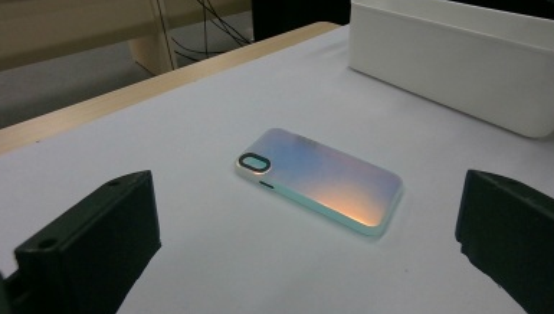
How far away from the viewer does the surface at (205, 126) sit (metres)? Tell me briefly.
0.362 metres, roughly.
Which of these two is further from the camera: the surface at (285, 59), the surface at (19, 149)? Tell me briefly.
It would be the surface at (285, 59).
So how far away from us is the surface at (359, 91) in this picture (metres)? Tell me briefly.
Close to 0.423 metres.
